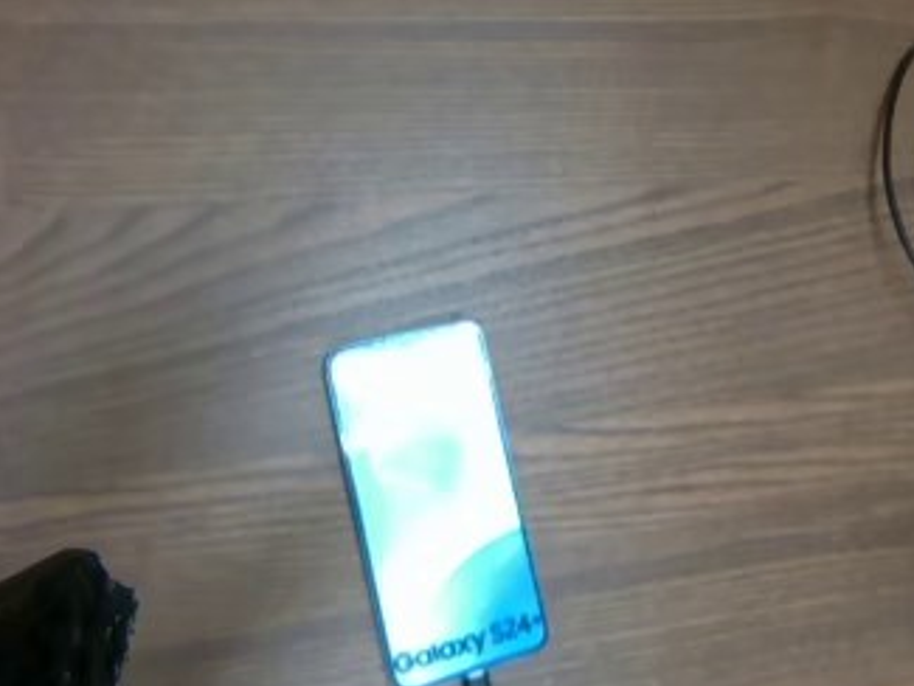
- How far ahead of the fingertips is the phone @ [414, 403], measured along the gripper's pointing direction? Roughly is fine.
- 290 millimeters.
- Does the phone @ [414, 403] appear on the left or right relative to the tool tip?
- Left.
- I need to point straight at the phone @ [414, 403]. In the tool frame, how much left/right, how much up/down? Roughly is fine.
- Left 71 millimeters and down 169 millimeters.
